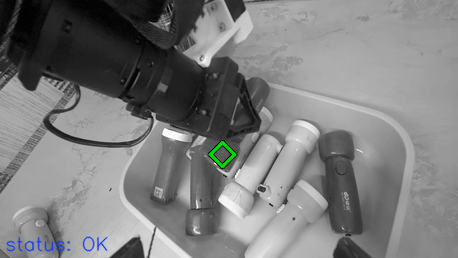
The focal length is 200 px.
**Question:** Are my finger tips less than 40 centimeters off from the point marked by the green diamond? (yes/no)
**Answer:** Yes

